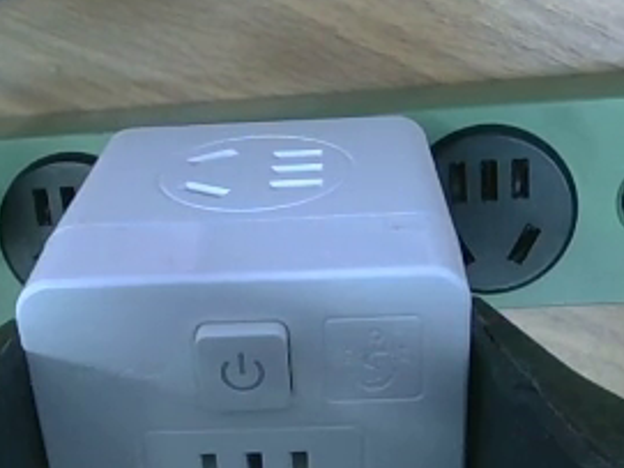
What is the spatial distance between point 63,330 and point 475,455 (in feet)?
0.197

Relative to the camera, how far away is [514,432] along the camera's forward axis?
106 millimetres

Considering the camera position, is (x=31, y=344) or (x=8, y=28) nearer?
(x=31, y=344)

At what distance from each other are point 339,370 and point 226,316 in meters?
0.016

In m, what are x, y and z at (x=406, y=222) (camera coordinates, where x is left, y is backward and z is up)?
(-0.013, -0.125, 0.002)

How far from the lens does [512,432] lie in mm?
107

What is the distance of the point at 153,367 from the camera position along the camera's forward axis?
0.387ft

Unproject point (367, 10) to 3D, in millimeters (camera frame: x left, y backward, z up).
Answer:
(-13, -210, 52)

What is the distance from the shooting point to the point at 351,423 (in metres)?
0.121

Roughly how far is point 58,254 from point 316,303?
36mm

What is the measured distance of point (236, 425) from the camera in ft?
0.398

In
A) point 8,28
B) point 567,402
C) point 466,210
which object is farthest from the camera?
point 8,28

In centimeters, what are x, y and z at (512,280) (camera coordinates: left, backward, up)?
(-4.3, -19.9, -1.0)

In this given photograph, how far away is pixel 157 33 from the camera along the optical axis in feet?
0.705

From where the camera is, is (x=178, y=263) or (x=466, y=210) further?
(x=466, y=210)

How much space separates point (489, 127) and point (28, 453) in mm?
114

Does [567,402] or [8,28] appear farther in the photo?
[8,28]

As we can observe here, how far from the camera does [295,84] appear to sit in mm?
216

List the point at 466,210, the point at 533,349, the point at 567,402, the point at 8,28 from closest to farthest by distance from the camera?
1. the point at 567,402
2. the point at 533,349
3. the point at 466,210
4. the point at 8,28

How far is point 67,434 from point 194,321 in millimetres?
25

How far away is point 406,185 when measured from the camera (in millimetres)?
136

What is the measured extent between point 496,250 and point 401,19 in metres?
0.058

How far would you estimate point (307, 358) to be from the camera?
11.7 cm
